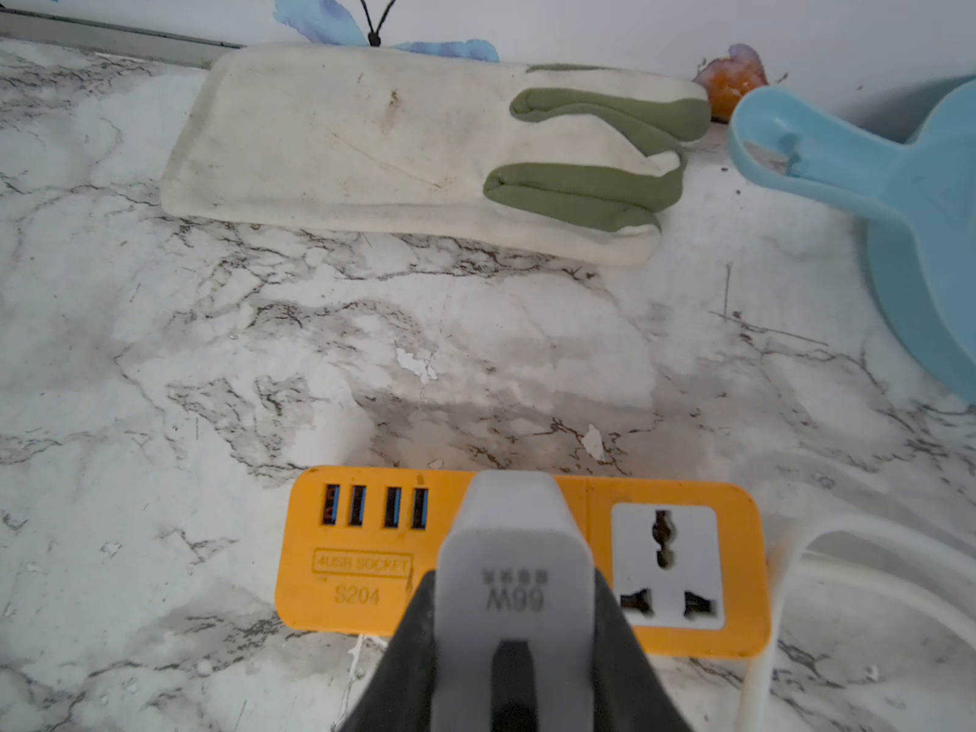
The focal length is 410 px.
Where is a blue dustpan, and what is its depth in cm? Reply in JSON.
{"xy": [956, 254], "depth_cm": 17.7}
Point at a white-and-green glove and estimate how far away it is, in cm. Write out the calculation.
Pixel: (355, 144)
Edge pixels: (187, 118), (682, 175)
Apparent size = sqrt((682 - 187)^2 + (175 - 118)^2) = 498 px
True size ≈ 24.6 cm
Depth = focal length * true size / apparent size = 410 * 24.6 / 498 = 20.3 cm
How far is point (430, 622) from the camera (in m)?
0.077
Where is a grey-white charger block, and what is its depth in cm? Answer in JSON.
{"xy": [514, 544], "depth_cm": 7.4}
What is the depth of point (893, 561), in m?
0.154
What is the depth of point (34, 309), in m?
0.200
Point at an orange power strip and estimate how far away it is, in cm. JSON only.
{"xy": [355, 571], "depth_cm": 13.4}
